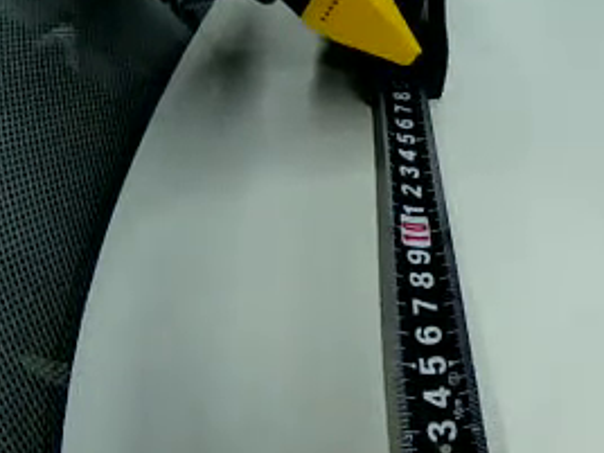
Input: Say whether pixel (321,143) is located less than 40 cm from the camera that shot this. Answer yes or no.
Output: Yes
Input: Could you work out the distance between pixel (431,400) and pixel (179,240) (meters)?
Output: 0.131
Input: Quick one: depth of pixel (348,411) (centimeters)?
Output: 14.1
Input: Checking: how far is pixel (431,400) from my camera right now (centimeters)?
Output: 12.2
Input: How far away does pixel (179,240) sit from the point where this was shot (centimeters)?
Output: 20.7
